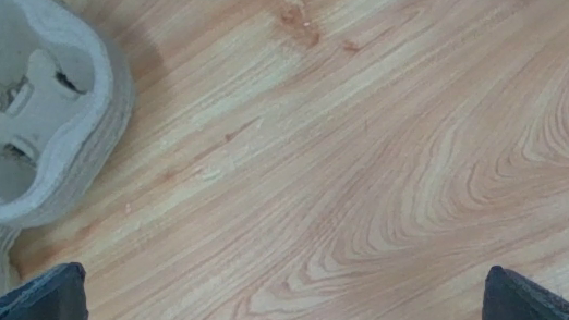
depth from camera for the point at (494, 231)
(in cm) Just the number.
32.6
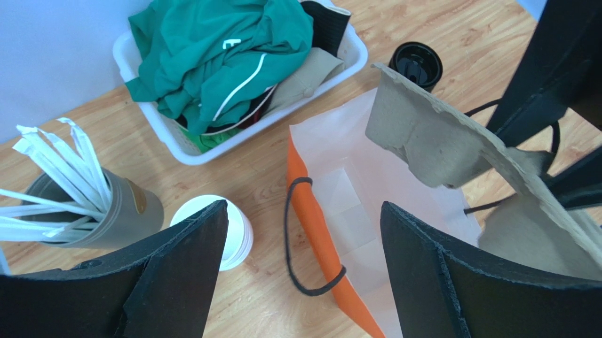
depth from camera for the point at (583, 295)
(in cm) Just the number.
4.3
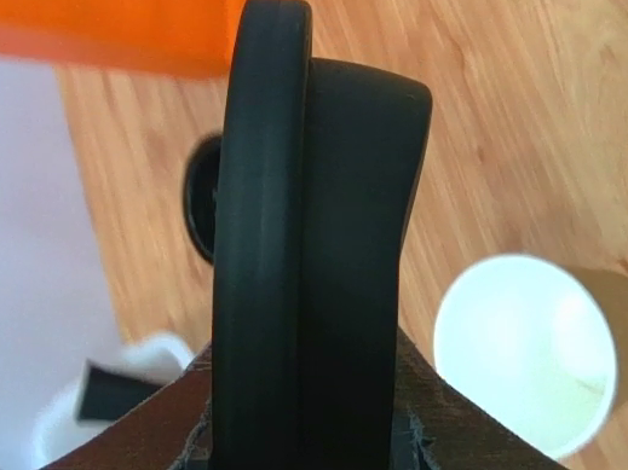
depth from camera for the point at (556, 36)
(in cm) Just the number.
41.9
